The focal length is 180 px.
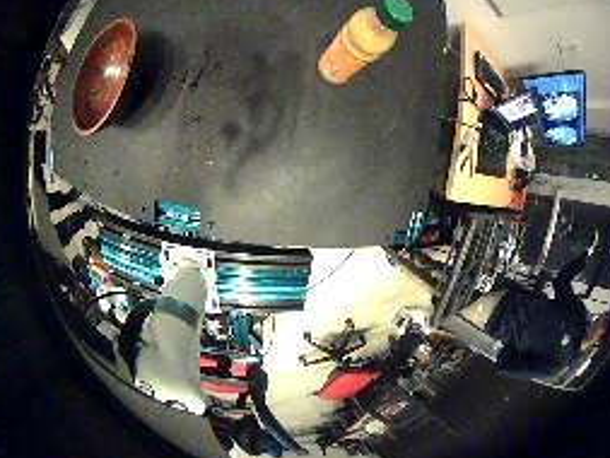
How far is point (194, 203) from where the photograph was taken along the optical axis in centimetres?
31.1

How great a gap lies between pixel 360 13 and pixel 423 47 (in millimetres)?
369

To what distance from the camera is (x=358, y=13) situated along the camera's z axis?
0.340ft

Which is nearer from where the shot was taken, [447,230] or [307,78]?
[307,78]

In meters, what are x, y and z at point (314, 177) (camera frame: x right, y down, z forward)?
(0.016, -0.094, 0.330)

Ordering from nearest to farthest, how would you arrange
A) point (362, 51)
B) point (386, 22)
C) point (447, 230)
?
point (386, 22) < point (362, 51) < point (447, 230)

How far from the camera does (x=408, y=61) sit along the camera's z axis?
0.859ft

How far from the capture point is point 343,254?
1434 millimetres

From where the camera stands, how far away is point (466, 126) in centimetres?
39.0

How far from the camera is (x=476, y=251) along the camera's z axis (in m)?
0.56

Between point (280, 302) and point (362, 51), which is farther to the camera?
point (280, 302)

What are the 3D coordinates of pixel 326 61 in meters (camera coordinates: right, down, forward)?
(0.023, -0.264, 0.210)

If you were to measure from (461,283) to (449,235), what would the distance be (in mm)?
882

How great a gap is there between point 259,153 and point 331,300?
1.57 m

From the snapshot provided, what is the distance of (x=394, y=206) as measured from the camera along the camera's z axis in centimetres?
39.5

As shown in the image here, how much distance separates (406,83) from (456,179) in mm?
385

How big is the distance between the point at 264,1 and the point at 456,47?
0.94 metres

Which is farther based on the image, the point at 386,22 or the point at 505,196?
the point at 505,196

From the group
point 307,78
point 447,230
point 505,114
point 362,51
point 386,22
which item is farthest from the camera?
point 447,230

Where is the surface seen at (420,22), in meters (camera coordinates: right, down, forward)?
(0.308, -0.550, 0.212)

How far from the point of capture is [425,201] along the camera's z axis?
1.376 ft

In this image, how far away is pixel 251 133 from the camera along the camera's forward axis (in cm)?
28.1

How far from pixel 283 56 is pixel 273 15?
101 millimetres
